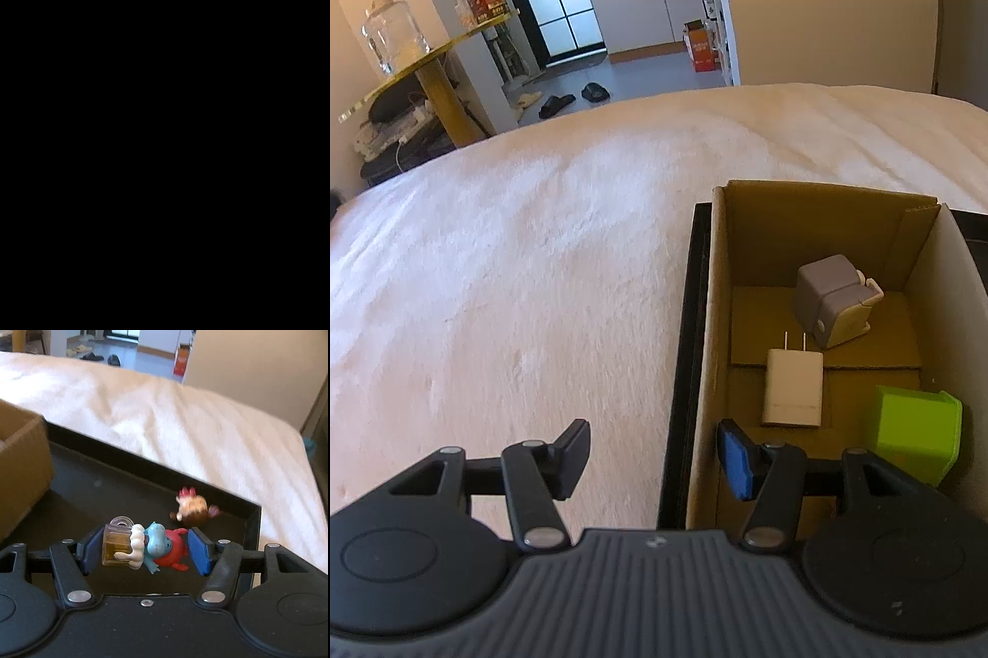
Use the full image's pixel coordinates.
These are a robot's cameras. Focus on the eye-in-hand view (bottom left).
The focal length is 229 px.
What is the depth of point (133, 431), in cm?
39.3
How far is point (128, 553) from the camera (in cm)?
12.3
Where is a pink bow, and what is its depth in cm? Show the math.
Pixel: (191, 508)
Opposite edges: (181, 522), (203, 496)
Size in pixels = sqrt((203 - 181)^2 + (522 - 496)^2) = 34 px
Physical size ≈ 3.7 cm
Distance = focal length * physical size / size in pixels = 229 * 3.7 / 34 = 24.9 cm
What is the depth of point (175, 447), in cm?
37.5
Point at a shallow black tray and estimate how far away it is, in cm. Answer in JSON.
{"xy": [110, 488], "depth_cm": 27.4}
